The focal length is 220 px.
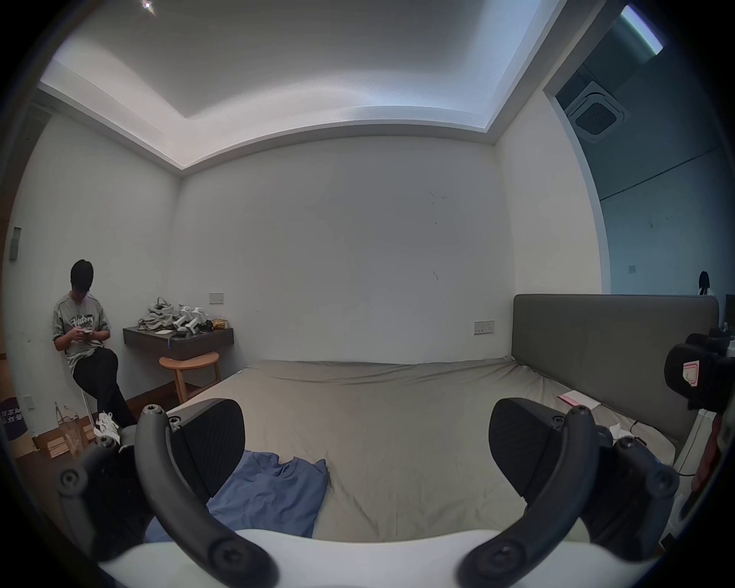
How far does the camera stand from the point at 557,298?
93.5 centimetres

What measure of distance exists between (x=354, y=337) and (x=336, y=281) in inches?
16.43

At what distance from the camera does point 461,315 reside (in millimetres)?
1495

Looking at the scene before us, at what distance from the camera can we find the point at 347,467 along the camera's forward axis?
523 millimetres

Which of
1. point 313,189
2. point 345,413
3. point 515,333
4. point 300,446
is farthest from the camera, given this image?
point 313,189

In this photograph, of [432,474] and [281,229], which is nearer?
[432,474]

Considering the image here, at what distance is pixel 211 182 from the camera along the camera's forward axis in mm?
1600

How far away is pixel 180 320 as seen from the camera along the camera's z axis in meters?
1.27

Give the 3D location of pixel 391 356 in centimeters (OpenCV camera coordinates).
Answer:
(17.1, 44.2, 151.9)

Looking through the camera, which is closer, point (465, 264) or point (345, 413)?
point (345, 413)

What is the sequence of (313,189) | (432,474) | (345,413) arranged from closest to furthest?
(432,474)
(345,413)
(313,189)

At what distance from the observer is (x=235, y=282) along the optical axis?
1.58 meters

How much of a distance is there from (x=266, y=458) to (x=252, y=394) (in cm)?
56.1

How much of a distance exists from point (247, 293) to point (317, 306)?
1.980ft

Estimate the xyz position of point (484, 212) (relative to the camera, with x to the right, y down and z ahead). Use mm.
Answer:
(926, -654, 1483)

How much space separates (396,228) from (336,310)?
73.0 cm

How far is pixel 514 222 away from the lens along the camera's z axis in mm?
1414

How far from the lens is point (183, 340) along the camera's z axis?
1.04 meters

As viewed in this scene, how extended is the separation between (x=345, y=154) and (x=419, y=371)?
1740 millimetres

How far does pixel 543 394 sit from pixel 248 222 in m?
2.33

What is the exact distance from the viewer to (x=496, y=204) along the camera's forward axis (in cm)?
147.5

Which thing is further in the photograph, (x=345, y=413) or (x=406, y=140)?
(x=406, y=140)

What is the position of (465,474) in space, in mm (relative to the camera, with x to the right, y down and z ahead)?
(284, 523, 447)
